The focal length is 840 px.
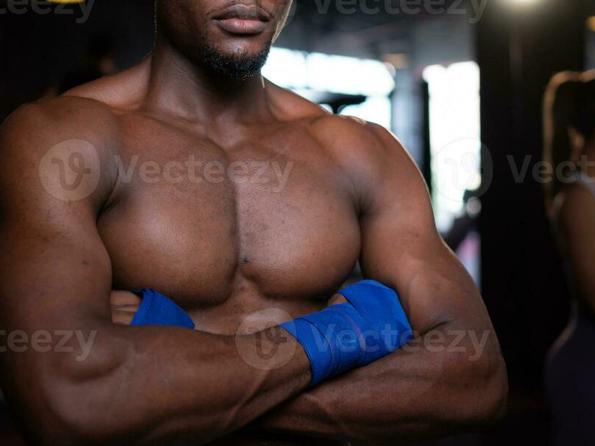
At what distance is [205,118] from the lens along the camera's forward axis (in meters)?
1.39

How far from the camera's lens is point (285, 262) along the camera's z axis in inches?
51.7

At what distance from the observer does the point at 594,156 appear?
2.84 m

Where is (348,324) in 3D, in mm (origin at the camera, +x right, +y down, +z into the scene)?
(72, 144, 1200)

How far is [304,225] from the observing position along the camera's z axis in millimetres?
1330

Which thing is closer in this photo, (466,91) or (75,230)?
(75,230)

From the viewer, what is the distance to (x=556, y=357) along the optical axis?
8.83 feet

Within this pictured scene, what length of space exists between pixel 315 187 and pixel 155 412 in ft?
1.56

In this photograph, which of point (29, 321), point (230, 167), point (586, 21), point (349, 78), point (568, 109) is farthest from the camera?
point (349, 78)

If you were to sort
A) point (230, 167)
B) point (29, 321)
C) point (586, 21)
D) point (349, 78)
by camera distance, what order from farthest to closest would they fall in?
1. point (349, 78)
2. point (586, 21)
3. point (230, 167)
4. point (29, 321)

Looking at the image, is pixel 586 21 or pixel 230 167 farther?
pixel 586 21

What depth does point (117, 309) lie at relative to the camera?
118 centimetres

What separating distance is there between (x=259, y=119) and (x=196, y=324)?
1.24 ft

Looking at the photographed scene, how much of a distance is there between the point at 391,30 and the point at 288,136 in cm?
1394

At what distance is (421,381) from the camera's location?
1.21 m

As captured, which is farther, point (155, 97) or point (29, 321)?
point (155, 97)

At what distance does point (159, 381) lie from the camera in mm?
1052

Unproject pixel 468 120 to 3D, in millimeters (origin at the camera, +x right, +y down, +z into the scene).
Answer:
(3267, -1959, 16022)

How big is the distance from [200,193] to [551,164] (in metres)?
1.98

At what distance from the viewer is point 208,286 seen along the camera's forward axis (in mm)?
1267

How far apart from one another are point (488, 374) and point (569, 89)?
2.02 metres

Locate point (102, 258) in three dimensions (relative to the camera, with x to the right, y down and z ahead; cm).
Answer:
(-26, 5, 115)

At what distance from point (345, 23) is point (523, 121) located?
931 centimetres
